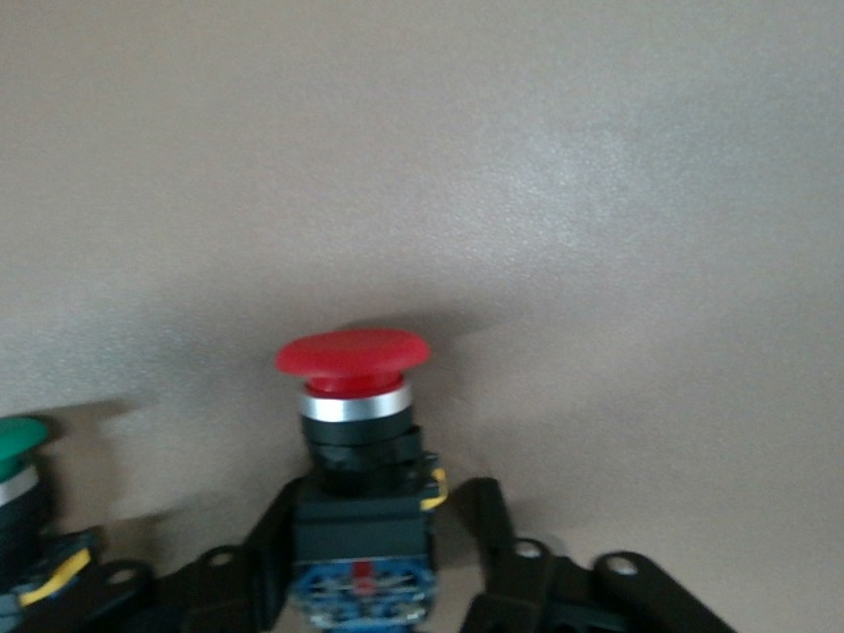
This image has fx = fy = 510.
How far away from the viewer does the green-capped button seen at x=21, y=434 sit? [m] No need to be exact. Looks like 0.14 metres.
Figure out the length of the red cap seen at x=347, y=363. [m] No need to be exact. About 0.04 metres, I think.
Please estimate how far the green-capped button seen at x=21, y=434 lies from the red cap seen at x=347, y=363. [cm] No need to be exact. Just about 10 centimetres.
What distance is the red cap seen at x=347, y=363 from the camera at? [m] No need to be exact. It's about 0.13 metres away.
